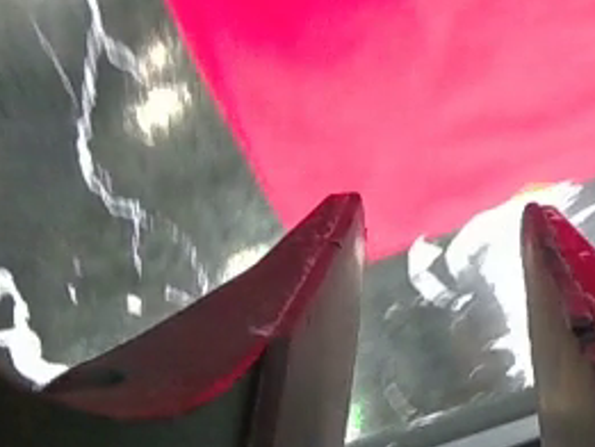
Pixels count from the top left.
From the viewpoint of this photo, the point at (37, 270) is 23 cm away.
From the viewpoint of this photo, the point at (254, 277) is 11 cm away.
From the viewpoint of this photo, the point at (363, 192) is 22 cm away.
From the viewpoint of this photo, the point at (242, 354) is 9 cm away.
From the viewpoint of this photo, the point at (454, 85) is 20 cm away.
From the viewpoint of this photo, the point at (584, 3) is 19 cm away.
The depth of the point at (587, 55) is 19 cm.
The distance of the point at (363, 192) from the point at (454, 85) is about 4 cm.
